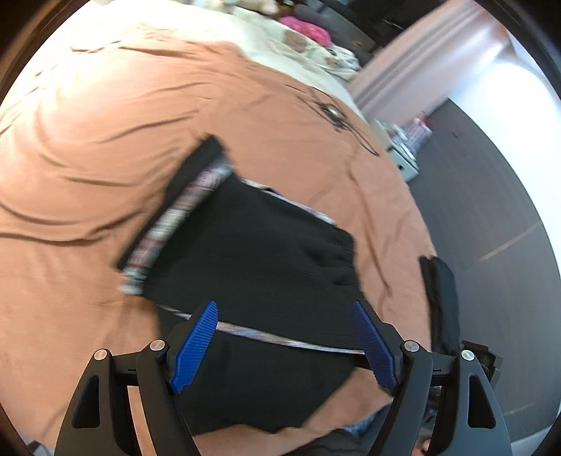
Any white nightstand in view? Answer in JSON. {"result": true}
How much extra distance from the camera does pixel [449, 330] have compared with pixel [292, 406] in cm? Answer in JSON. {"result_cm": 25.6}
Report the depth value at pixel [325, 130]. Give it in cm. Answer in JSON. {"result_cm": 53.4}
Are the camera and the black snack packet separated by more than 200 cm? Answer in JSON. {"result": null}
